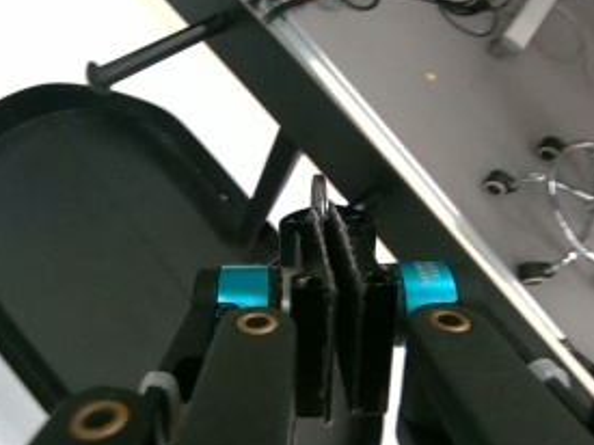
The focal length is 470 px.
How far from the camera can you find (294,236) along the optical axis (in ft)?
0.323

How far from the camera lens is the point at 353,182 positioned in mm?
135

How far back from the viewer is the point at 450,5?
5.254ft

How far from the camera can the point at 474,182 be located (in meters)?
1.386

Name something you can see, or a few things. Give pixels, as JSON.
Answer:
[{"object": "small metal ring", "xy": [318, 195]}]

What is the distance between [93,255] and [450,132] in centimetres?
131.5

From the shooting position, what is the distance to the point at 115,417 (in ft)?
0.173

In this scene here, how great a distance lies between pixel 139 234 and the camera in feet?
0.938

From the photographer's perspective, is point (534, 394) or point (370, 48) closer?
point (534, 394)

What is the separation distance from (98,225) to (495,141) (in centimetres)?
140.3

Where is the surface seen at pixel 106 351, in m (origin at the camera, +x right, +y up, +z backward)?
(-0.108, -0.073, -0.259)

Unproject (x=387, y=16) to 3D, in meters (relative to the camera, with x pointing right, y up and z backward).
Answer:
(0.284, 0.650, -1.502)

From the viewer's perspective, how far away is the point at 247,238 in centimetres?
28.4

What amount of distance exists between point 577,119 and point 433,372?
1.803m

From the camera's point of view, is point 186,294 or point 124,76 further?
point 186,294

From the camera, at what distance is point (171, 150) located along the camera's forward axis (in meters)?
0.307

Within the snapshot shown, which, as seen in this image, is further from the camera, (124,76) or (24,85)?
(24,85)

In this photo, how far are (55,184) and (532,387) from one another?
28.8 centimetres
